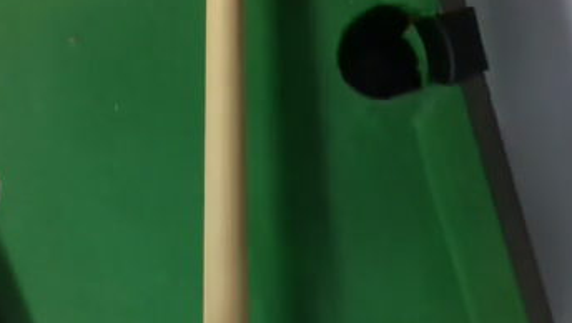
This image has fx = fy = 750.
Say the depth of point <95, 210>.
roughly 11.2 inches

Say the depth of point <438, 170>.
roughly 11.0 inches

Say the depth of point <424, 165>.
roughly 11.2 inches

